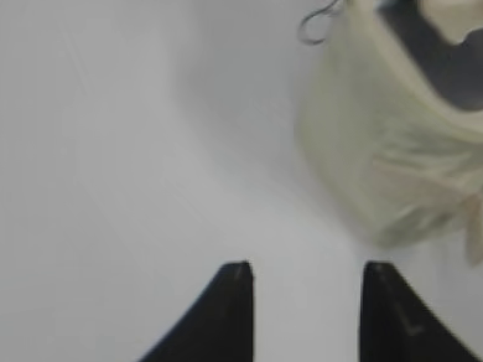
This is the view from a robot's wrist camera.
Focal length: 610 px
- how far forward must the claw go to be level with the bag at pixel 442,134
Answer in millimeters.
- about 192 mm
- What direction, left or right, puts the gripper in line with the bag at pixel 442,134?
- right
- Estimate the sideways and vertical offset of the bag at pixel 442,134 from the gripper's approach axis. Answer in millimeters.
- right 71 mm and down 34 mm
